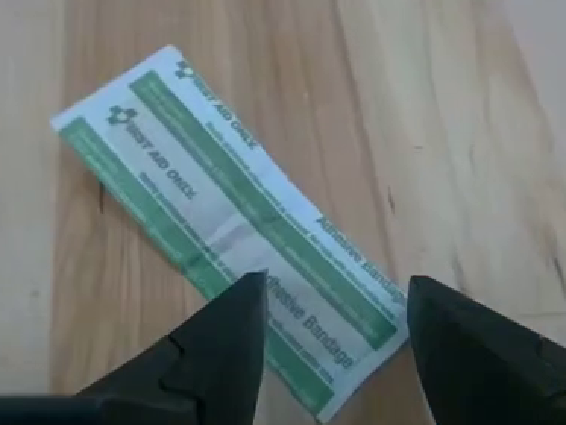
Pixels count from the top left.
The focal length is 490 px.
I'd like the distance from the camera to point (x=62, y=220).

11.1 centimeters

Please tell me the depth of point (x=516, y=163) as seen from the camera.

12.7 centimeters

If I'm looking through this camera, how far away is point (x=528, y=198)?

12.4 centimeters

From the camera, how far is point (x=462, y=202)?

12.1 centimeters

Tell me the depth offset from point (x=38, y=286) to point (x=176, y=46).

2.5 centimeters

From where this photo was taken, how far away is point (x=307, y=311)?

10.7 centimeters

